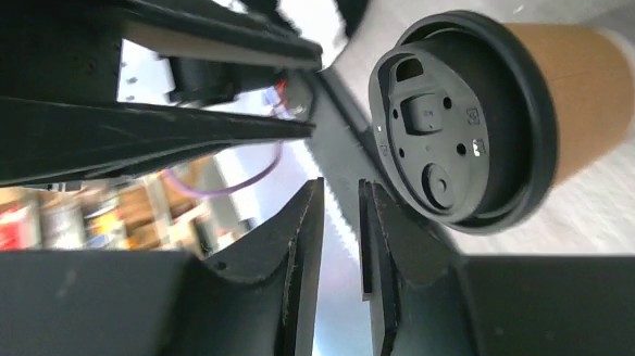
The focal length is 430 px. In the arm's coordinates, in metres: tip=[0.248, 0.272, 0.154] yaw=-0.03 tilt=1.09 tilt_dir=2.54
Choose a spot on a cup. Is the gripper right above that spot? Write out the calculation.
Cup: pixel (492, 111)
Where the gripper would land: (427, 164)
Error right in the picture ~ 0.027 m
Error up in the picture ~ 0.029 m
Picture right, in the arm's axes = (cos(yaw), sin(yaw)) = (cos(-0.03), sin(-0.03)) = (1.000, -0.030)
Picture up, in the arm's axes = (-sin(yaw), cos(yaw)) = (0.030, 1.000)
Move = error right * picture right + error up * picture up = 0.027 * (1.000, -0.030) + 0.029 * (0.030, 1.000) = (0.028, 0.028) m
Target = tip + move = (0.248, 0.272) + (0.028, 0.028) = (0.276, 0.300) m
Length of the move = sqrt(0.028**2 + 0.028**2) = 0.040 m
Lined up (within 0.02 m)? 0.040 >= 0.02, so no
